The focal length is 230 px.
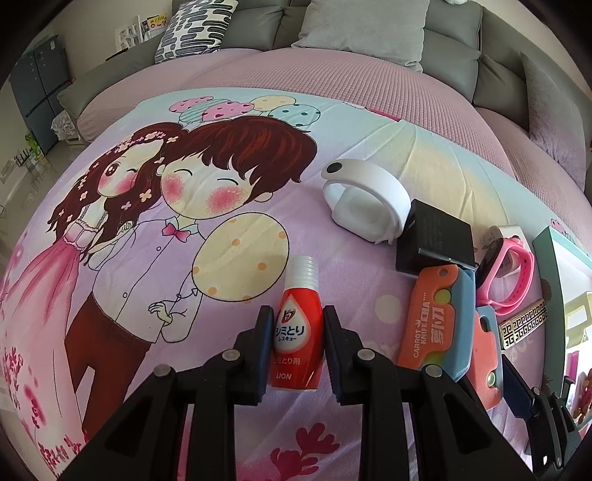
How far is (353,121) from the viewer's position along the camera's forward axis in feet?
0.720

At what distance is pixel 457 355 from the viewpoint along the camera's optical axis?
82 mm

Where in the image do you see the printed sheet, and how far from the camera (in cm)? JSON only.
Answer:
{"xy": [147, 296], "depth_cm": 12.6}

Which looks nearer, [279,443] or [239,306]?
[279,443]

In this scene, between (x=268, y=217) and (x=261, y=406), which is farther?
(x=268, y=217)

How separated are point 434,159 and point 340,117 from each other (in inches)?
4.53

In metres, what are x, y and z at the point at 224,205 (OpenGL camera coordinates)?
(-0.052, 0.037, -0.160)

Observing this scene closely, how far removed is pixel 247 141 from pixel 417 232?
16.7cm

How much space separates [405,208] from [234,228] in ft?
0.365

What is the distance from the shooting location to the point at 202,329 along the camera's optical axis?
0.388ft

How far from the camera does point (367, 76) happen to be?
13.17 inches

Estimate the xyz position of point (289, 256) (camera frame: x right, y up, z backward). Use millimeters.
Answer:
(-3, -1, -142)

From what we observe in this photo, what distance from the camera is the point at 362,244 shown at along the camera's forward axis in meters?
0.146

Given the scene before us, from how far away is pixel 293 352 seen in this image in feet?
0.314

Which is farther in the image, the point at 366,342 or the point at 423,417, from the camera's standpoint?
the point at 366,342

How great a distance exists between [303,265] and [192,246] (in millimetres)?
80

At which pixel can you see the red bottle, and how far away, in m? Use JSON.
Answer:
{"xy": [298, 340], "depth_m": 0.098}

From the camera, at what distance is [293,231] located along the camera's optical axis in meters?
0.149

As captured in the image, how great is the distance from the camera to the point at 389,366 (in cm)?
6.9
